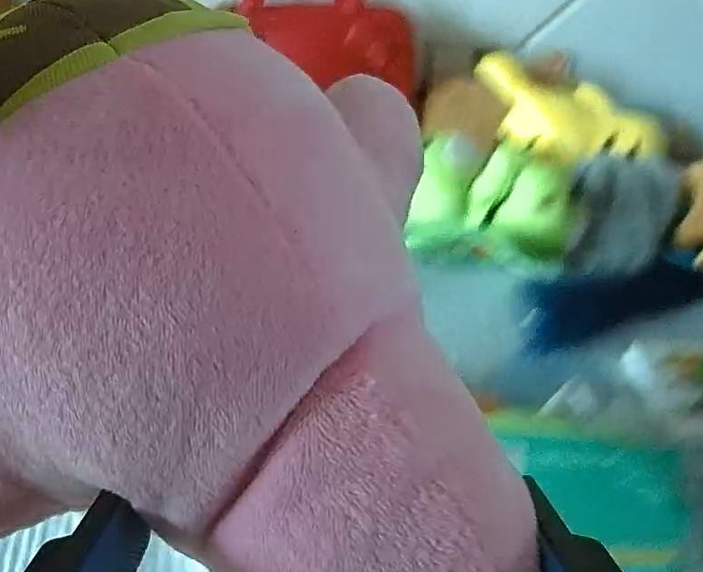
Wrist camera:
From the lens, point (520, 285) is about 507mm away.
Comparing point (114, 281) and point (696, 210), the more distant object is point (696, 210).
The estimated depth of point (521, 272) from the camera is 527mm.
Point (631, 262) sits 534mm from the camera.
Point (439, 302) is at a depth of 482mm.
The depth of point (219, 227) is 91mm.
